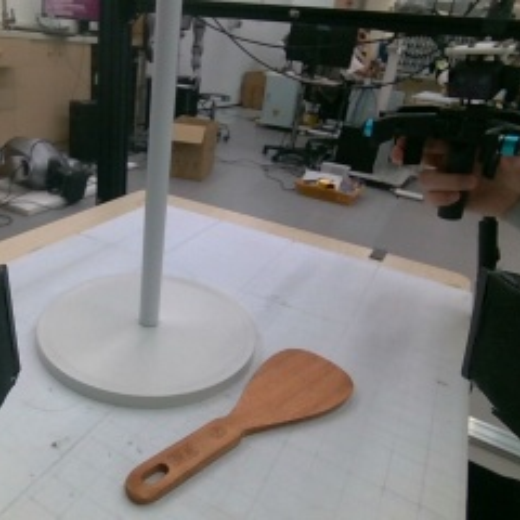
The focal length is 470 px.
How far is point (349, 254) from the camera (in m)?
0.70
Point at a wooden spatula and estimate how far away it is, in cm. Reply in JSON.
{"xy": [300, 386], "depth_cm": 40.3}
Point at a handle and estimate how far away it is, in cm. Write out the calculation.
Position in the image: (178, 462)
Edges: (171, 444), (192, 474)
Size in pixels = sqrt((192 - 171)^2 + (474 - 444)^2) = 37 px
Actual size: about 2.6 cm
Depth = focal length * actual size / size in pixels = 470 * 2.6 / 37 = 33.0 cm
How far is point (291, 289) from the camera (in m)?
0.58
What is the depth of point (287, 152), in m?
3.77
